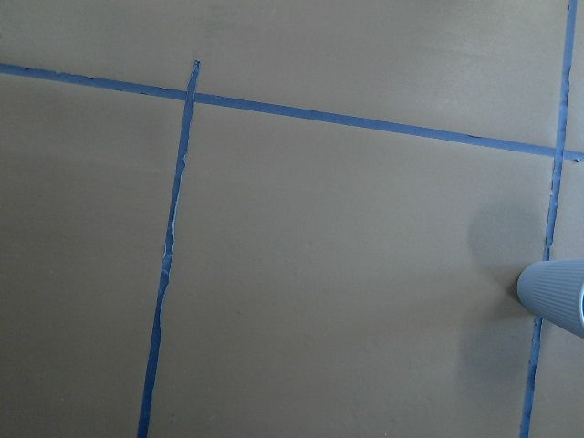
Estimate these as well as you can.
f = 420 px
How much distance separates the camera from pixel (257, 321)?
0.436 metres

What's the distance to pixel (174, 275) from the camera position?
0.431 metres

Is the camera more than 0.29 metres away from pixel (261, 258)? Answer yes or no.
yes

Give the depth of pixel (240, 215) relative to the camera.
0.437 metres

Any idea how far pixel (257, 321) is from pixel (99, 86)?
0.288 metres

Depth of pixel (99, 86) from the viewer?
0.429 metres

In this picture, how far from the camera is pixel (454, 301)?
0.452 metres

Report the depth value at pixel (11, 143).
0.422 metres

